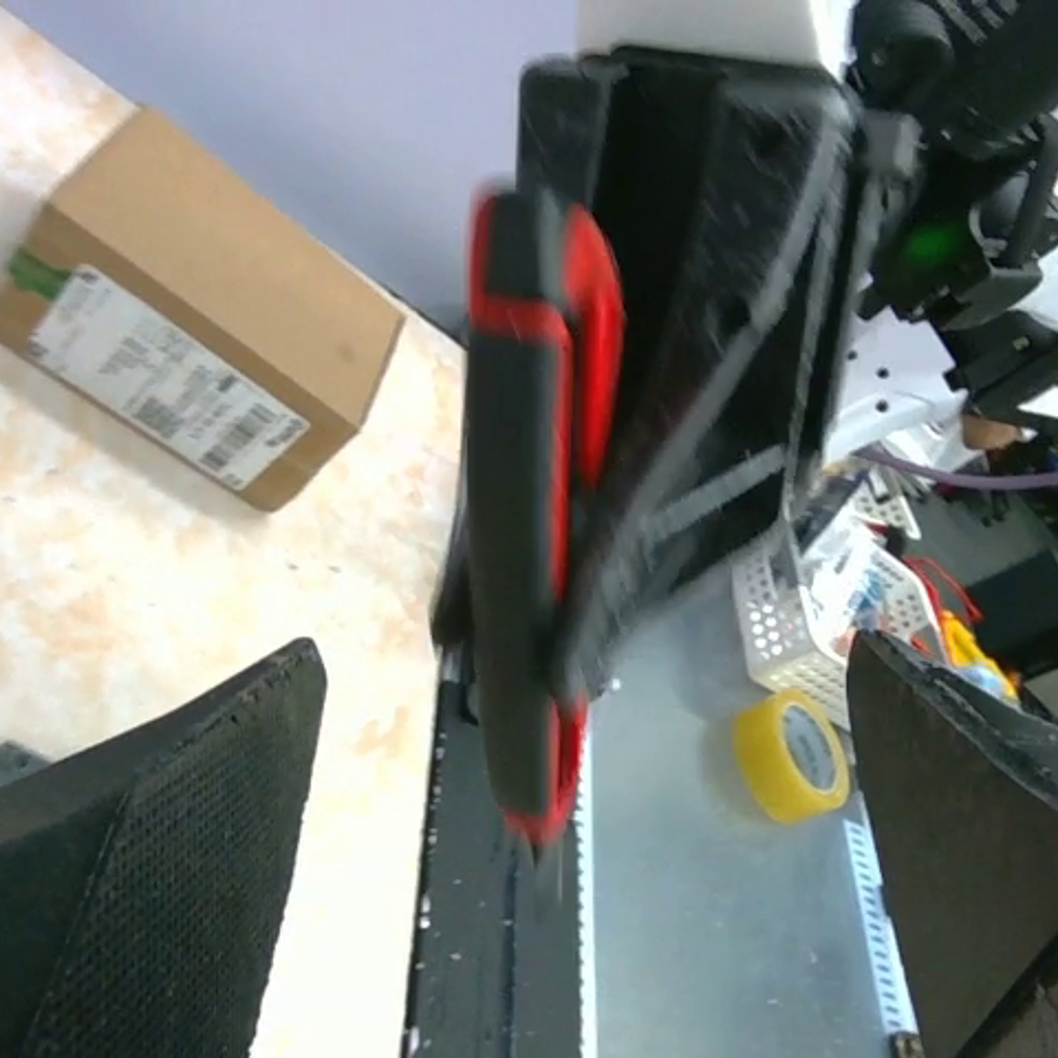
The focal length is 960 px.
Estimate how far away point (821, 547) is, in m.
0.946
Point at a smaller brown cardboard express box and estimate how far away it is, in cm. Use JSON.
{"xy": [175, 298], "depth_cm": 45.8}
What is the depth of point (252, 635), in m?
0.512
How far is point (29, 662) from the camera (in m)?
0.418
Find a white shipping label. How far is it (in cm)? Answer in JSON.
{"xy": [111, 347], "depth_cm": 47.9}
